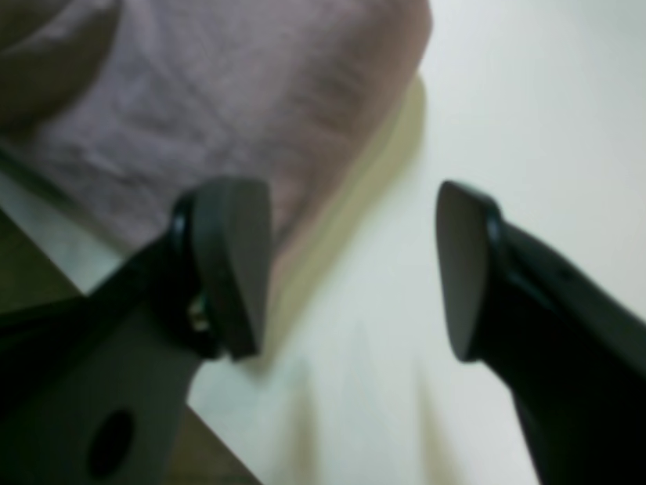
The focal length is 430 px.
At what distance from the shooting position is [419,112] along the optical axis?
0.636 ft

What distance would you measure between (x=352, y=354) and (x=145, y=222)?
0.12 m

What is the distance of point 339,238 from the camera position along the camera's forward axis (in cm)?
20.3

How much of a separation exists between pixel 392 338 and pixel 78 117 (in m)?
0.18

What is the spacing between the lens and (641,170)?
7.09 inches

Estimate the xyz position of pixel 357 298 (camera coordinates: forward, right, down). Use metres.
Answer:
(0.203, 0.017, 0.027)

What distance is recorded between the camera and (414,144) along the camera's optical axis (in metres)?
0.20

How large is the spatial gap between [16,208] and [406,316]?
20.6cm

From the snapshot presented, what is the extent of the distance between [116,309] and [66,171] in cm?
17.6

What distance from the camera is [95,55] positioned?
0.21 m

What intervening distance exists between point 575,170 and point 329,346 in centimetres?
13.9

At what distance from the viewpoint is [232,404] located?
21.5 cm

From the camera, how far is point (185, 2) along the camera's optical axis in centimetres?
19.9

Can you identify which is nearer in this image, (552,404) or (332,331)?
(552,404)

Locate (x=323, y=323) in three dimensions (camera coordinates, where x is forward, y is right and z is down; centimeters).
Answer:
(20.6, 0.1, 3.9)

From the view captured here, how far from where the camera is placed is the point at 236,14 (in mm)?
191

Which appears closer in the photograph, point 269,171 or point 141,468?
point 141,468

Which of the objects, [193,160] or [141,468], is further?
[193,160]

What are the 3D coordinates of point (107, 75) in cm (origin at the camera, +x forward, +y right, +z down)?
(21.2, -10.3, -8.0)

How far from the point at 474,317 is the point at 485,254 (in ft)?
0.05

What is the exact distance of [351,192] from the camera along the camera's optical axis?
201 mm
